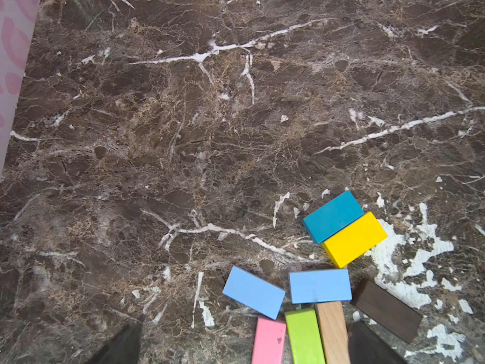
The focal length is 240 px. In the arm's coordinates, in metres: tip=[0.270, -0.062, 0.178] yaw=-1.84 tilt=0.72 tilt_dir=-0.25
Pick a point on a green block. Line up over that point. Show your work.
Green block: pixel (306, 345)
Going straight down, the gripper lands at: (246, 296)
Offset right in the picture: about 0.059 m
Offset up in the picture: about -0.044 m
Picture right, in the arm's axes = (cos(yaw), sin(yaw)) = (cos(-1.84), sin(-1.84)) = (-0.266, -0.964)
Picture up, in the arm's axes = (-sin(yaw), cos(yaw)) = (0.964, -0.266)
Move = offset right * picture right + offset up * picture up = 0.059 * (-0.266, -0.964) + (-0.044) * (0.964, -0.266) = (-0.058, -0.045) m
Goal = tip + move = (0.270, -0.062) + (-0.058, -0.045) = (0.212, -0.107) m
Length of the move = sqrt((-0.058)^2 + (-0.045)^2) = 0.073 m
Lined up to begin with (within 0.02 m)? 0.073 >= 0.02, so no
